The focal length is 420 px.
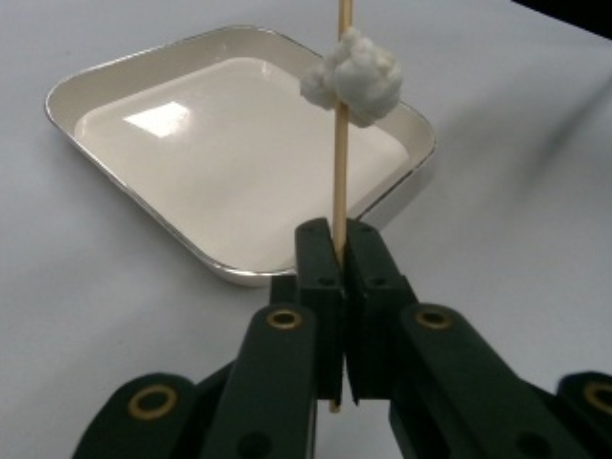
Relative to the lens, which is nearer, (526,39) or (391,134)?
(391,134)

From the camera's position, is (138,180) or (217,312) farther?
(138,180)

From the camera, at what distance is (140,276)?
153 millimetres

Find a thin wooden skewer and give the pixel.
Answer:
[343,180]

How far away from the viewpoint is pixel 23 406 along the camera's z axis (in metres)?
0.118

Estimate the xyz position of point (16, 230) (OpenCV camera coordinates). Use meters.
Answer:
(-0.112, 0.000, 0.155)

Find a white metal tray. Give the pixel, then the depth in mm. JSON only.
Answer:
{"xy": [209, 163], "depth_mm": 197}

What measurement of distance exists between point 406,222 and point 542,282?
6.5 centimetres

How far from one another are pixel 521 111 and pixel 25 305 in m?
0.308

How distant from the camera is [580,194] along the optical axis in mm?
240

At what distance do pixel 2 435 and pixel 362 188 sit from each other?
16.6cm

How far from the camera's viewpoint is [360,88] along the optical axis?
0.093m

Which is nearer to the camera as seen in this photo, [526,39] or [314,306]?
[314,306]

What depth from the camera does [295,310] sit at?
7.3 cm

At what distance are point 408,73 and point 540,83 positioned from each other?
112 millimetres

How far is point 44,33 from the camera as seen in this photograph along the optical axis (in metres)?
0.247

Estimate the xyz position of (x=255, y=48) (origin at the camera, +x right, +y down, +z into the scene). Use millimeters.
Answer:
(-33, -115, 263)

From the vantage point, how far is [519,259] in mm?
197

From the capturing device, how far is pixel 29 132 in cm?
19.1
